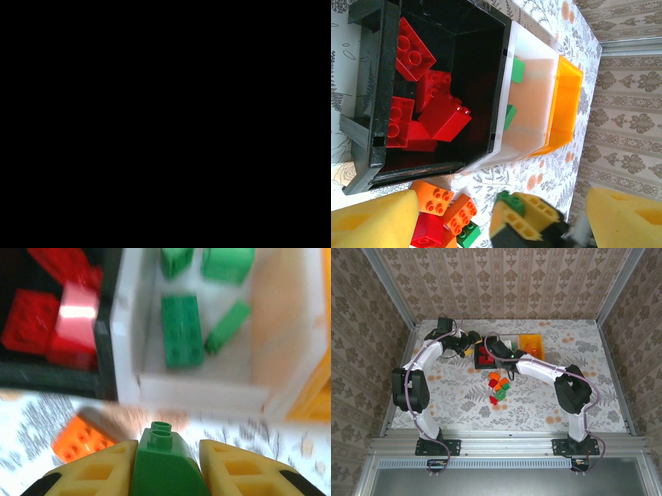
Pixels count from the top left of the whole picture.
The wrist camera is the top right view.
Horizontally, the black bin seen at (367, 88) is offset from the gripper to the left.
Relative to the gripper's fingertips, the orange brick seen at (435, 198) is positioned 8 cm left, 11 cm down and 11 cm forward.
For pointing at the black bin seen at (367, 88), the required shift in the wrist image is up.
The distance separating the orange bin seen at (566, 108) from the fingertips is 34 cm.
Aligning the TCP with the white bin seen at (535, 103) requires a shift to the right.
